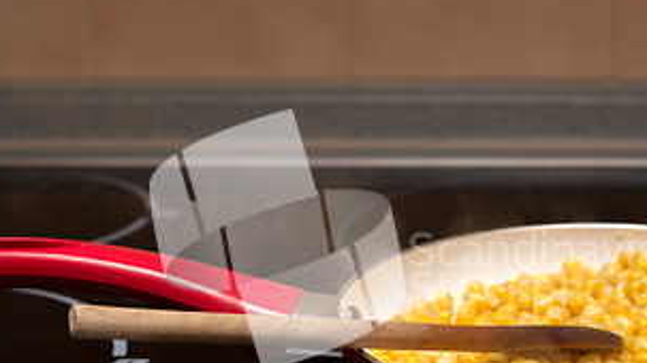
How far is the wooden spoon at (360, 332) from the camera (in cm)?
68.1
